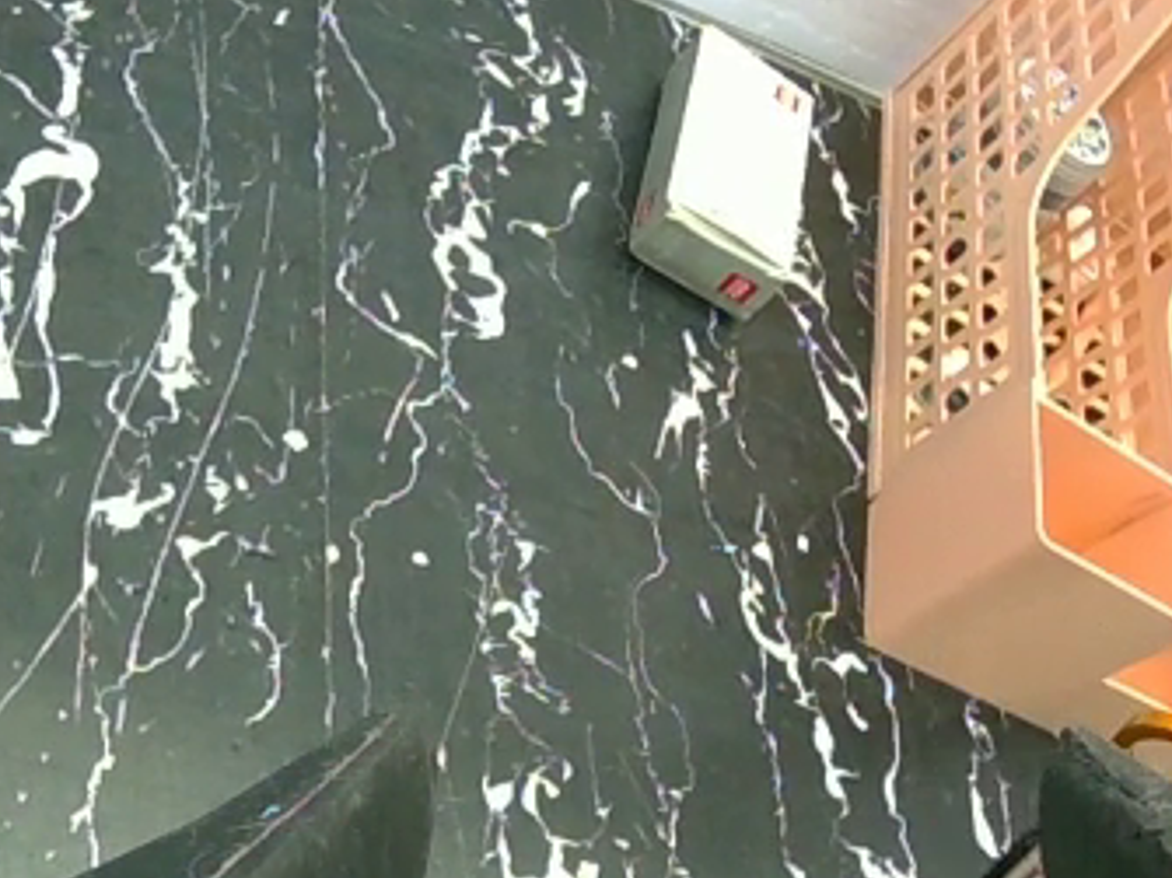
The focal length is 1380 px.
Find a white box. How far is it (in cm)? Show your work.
Pixel: (725, 169)
Edge pixels: (648, 154), (801, 190)
Apparent span = √((801 - 648)² + (190 - 154)²) = 157 px
Real span ≈ 6.2 cm
Distance = focal length × real span / apparent span = 1380 × 6.2 / 157 = 54.5 cm
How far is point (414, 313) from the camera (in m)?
0.441
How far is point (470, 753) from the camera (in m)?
0.386
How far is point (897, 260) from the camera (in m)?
0.603
